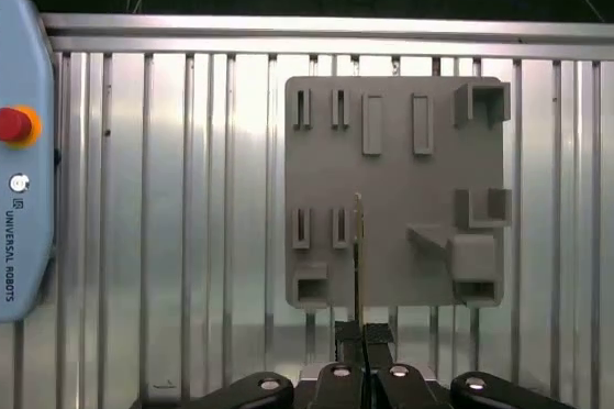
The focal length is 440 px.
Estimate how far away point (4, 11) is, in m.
0.38
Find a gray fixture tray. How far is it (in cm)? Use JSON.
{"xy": [395, 174], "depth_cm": 41.2}
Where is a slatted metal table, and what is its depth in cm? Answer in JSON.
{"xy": [599, 235], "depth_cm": 42.3}
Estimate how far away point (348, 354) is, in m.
0.14
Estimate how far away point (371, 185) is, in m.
0.41
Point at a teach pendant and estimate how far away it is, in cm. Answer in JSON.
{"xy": [17, 190], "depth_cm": 37.9}
